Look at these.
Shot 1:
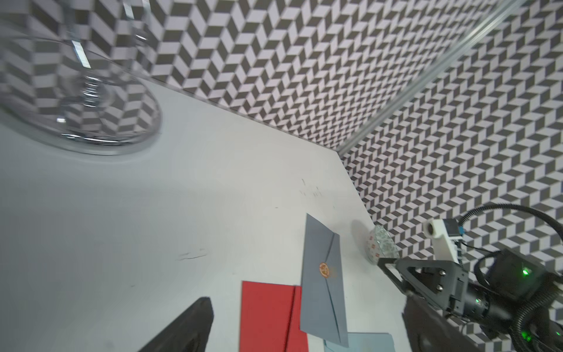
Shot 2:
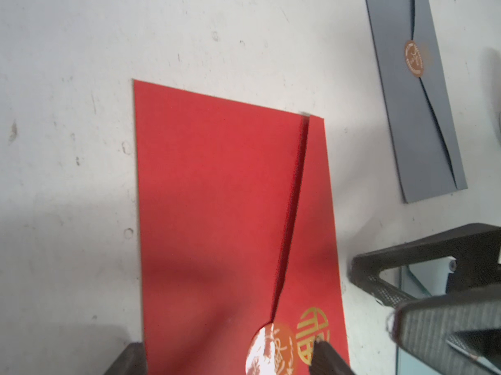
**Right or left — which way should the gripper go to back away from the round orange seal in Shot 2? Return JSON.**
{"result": "left"}

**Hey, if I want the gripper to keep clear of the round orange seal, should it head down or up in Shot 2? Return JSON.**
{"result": "up"}

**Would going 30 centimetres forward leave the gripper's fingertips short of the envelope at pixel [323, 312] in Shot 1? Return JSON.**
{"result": false}

